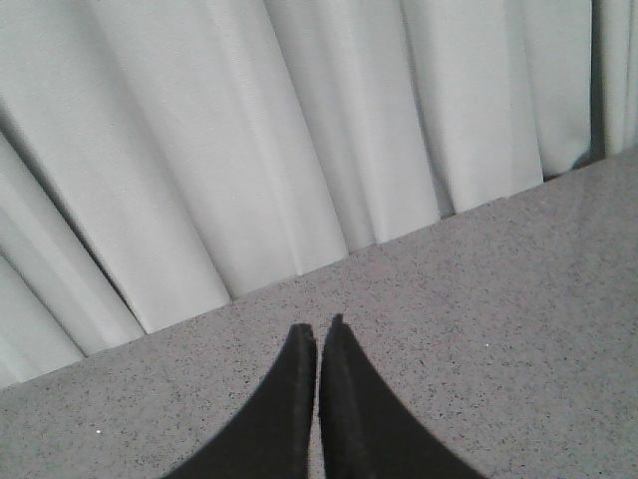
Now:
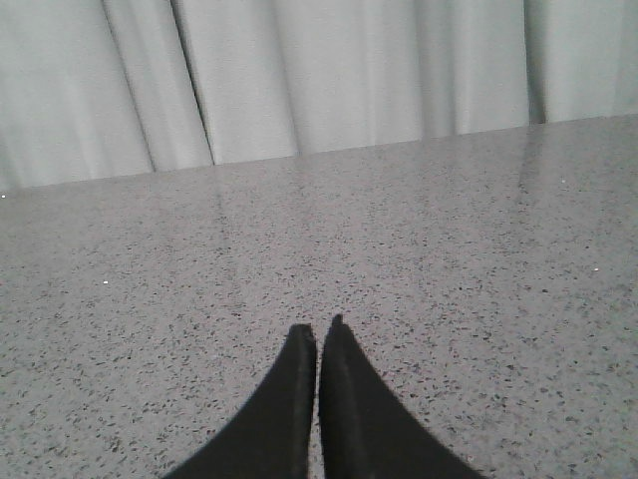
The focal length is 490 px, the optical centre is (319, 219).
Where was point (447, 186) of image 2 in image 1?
[385, 360]
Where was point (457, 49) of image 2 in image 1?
[364, 177]
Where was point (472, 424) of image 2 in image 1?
out of view
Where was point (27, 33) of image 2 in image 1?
out of view
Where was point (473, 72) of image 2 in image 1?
[383, 194]
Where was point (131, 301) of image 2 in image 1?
out of view
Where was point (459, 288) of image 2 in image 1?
out of view
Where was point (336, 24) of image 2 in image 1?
[241, 182]
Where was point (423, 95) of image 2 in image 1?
[339, 218]
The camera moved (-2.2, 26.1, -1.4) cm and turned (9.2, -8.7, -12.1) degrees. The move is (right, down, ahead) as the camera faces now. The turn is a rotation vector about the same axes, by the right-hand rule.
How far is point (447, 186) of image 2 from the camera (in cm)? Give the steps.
Same point in image 1: (385, 360)
Lens distortion: small
Without the rotation = (385, 360) rotated by (-9.2, 8.7, 12.1) degrees = (426, 476)
Shift in y = 476 − 186 = 290 px
Pixels from centre = 476 − 219 = 257 px
Depth = (focal length × move down − pixels from centre × move ahead) ÷ shift = (490 × 26.1 − 257 × (-1.4)) ÷ 290 = (12789 − (-359.8)) ÷ 290 = 13148.8 ÷ 290 = 45.3 cm
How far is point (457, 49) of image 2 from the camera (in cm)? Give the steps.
Same point in image 1: (364, 177)
Lens distortion: small
Without the rotation = (364, 177) rotated by (-9.2, 8.7, 12.1) degrees = (440, 274)
Shift in y = 274 − 49 = 225 px
Pixels from centre = 274 − 219 = 55 px
Depth = (focal length × move down − pixels from centre × move ahead) ÷ shift = (490 × 26.1 − 55 × (-1.4)) ÷ 225 = (12789 − (-77)) ÷ 225 = 12866 ÷ 225 = 57.2 cm
